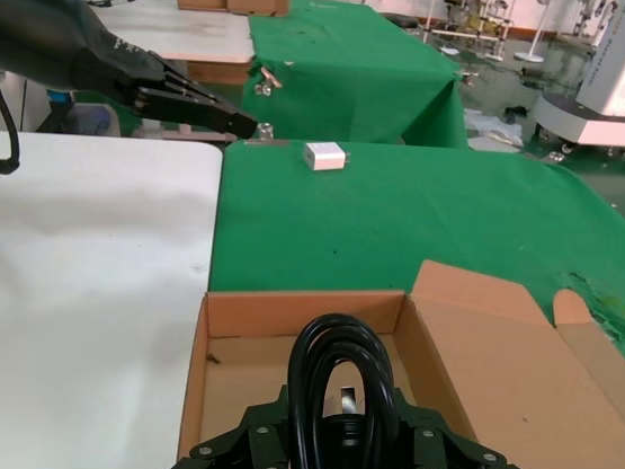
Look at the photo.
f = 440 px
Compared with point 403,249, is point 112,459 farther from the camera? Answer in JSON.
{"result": false}
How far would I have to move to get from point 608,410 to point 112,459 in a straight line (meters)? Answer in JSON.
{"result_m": 0.395}
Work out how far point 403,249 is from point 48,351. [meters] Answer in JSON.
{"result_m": 0.382}
